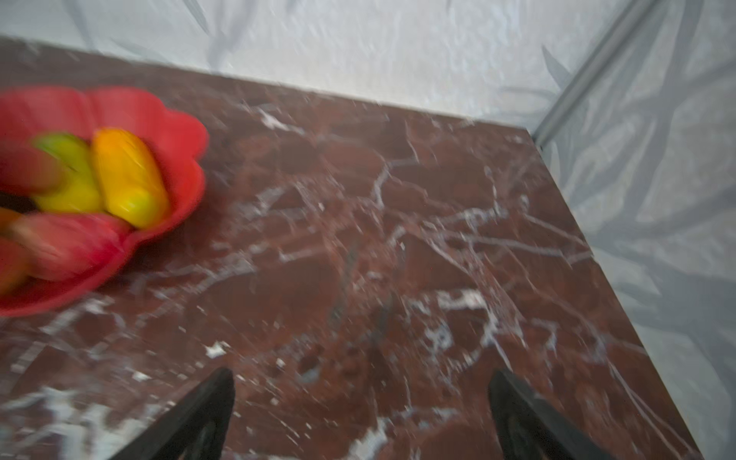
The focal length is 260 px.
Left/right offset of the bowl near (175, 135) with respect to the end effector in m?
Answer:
left 0.195 m
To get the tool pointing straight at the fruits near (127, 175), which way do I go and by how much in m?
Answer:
left 0.209 m, up 0.023 m
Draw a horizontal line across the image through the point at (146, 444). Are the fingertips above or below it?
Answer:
above
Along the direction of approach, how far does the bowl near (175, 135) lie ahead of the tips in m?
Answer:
0.235 m
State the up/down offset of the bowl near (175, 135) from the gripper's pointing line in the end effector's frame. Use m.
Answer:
up 0.048 m
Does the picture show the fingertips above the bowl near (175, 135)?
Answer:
no
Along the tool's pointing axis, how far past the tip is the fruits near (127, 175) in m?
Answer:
0.175 m
